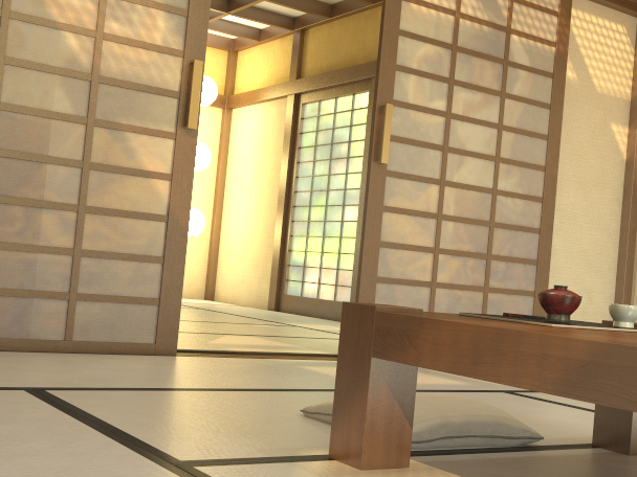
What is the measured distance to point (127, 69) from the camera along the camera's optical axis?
396 centimetres

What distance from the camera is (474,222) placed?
4.99 metres

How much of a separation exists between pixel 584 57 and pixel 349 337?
13.4 ft

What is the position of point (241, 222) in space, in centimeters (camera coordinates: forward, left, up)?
(1035, 85, 18)

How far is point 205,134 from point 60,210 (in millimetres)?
7005

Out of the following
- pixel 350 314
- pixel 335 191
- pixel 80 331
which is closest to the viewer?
pixel 350 314

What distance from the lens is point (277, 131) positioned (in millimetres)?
9864

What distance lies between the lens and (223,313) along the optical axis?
316 inches

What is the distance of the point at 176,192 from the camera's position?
408 cm

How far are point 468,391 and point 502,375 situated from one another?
2.03 meters

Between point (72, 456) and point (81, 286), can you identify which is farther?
point (81, 286)

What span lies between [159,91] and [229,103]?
6.77m

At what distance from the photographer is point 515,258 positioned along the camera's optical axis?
516 cm

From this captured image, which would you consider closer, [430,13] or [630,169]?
[430,13]

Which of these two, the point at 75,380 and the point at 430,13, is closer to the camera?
the point at 75,380

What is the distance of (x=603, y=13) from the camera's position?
5.67 metres

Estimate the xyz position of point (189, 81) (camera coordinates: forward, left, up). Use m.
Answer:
(4.10, 0.56, 0.69)

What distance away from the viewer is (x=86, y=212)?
12.7 ft

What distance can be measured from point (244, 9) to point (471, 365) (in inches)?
320

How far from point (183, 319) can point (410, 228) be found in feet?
8.05

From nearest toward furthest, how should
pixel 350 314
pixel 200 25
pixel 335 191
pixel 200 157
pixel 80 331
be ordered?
pixel 350 314, pixel 80 331, pixel 200 25, pixel 335 191, pixel 200 157

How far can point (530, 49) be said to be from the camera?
520 centimetres

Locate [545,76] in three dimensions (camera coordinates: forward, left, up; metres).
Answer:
(5.27, -1.30, 0.93)
